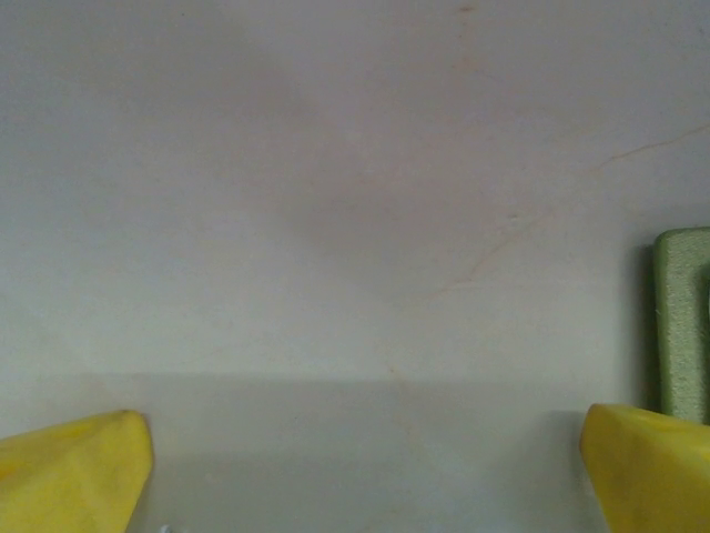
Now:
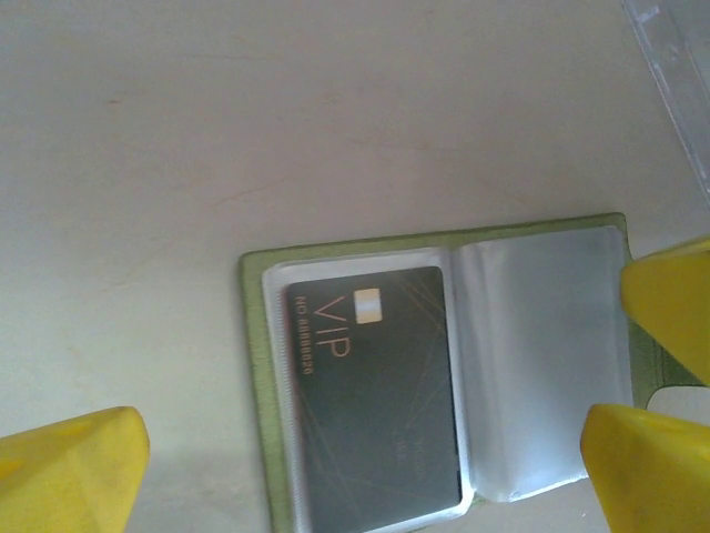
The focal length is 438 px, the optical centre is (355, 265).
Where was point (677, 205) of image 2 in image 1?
out of view
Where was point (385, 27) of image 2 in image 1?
out of view
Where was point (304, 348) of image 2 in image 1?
out of view
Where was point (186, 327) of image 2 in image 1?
[545, 349]
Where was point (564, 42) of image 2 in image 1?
out of view
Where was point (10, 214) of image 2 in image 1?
[321, 175]
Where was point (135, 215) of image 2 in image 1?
[485, 181]
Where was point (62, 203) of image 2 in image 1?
[388, 160]
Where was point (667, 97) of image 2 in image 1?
out of view
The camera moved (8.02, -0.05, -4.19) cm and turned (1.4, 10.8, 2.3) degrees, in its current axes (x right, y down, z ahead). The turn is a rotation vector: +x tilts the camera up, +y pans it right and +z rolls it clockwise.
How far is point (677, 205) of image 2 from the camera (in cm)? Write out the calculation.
Match in image 1: out of view, so can't triangulate
Depth by eye: about 19.1 cm
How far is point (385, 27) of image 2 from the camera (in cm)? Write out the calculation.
Match in image 1: out of view, so can't triangulate
Depth by eye: about 15.8 cm
